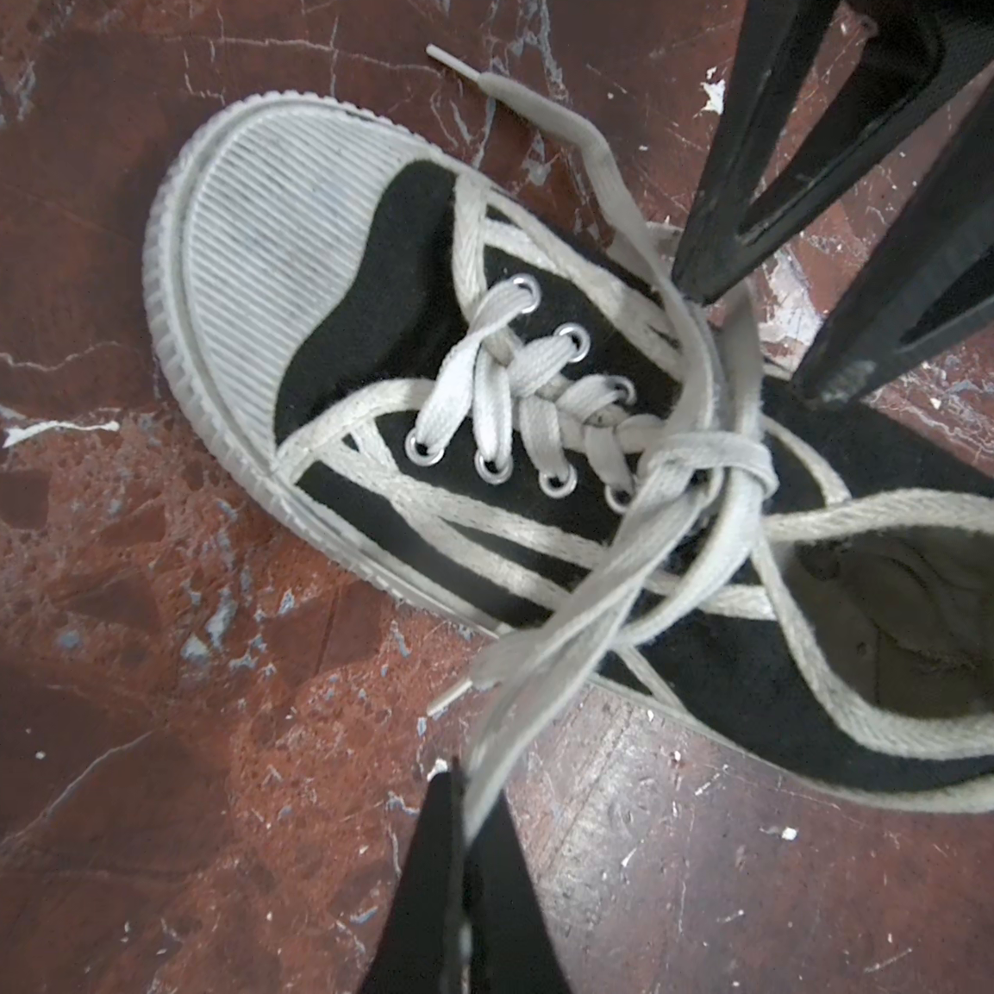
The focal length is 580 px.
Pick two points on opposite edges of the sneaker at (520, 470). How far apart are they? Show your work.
Actual size ≈ 19.7 cm
Edges: (170, 172), (918, 809)
Size in the image = √((918 - 170)² + (809 - 172)²) = 982 px
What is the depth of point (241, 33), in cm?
16.7
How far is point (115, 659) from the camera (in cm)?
15.0
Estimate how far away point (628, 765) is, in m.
0.17
